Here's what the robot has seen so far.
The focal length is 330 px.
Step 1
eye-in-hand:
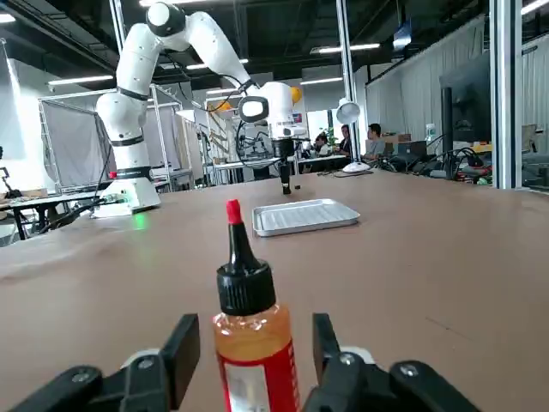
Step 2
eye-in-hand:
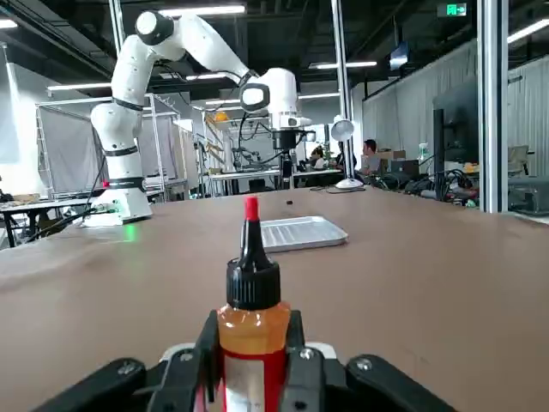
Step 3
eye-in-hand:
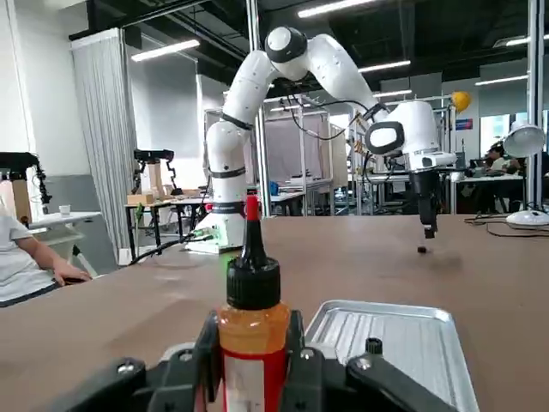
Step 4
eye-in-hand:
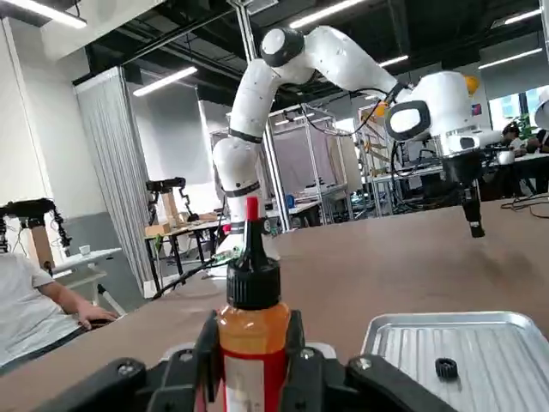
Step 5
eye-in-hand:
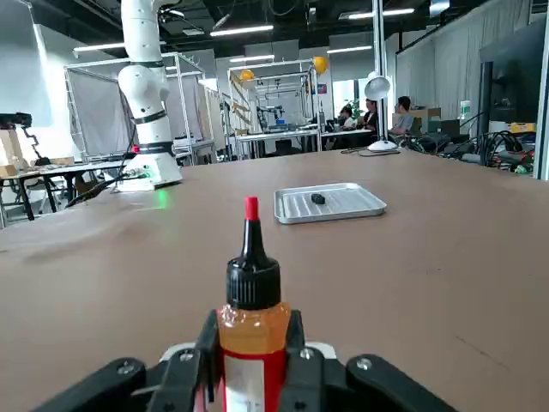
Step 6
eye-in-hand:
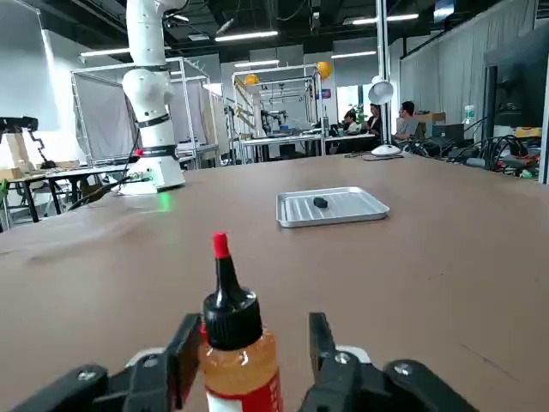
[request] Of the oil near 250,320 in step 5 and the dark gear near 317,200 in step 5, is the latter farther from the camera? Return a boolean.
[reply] True
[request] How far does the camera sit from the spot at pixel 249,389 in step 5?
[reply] 12.3 centimetres
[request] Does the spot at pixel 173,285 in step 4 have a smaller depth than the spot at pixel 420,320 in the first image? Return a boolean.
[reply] False
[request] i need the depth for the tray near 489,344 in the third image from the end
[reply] 39.2 centimetres
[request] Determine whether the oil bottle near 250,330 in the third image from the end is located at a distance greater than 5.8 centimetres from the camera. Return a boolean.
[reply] True
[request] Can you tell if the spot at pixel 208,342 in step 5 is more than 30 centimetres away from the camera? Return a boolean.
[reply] False
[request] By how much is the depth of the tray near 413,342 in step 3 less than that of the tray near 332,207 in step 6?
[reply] 22.7 centimetres
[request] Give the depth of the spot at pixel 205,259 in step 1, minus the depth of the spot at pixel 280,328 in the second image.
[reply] 37.3 centimetres
